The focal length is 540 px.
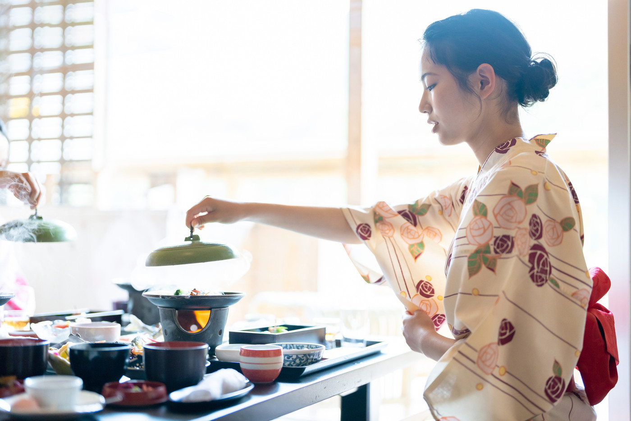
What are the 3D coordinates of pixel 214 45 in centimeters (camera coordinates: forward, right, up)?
(372, -70, 114)

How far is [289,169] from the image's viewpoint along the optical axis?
11.6ft

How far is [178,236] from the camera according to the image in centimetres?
337

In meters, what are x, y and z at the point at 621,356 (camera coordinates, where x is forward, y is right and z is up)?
(1.70, 0.97, -0.46)

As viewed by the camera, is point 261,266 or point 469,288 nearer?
point 469,288

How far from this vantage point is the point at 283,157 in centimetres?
351

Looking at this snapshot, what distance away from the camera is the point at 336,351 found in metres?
1.27

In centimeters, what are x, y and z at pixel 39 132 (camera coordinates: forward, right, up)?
(383, -196, 56)

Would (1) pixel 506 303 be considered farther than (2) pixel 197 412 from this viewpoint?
Yes

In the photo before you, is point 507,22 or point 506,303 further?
point 507,22

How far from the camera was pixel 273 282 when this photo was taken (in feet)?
11.8

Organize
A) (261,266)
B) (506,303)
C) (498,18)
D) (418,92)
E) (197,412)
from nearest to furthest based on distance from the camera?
(197,412) < (506,303) < (498,18) < (418,92) < (261,266)

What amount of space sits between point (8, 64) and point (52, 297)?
5.67 ft

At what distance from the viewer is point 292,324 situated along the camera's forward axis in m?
1.38

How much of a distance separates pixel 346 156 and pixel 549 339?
2060 mm

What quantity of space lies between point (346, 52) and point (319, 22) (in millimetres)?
573

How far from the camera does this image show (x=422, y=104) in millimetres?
1250

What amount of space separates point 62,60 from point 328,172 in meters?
2.04

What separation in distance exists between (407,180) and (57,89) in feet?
8.21

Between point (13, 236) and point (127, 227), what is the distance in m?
2.28

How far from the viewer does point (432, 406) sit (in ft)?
3.13

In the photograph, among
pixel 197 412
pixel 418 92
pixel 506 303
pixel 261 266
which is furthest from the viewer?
pixel 261 266

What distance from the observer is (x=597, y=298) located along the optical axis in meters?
1.07
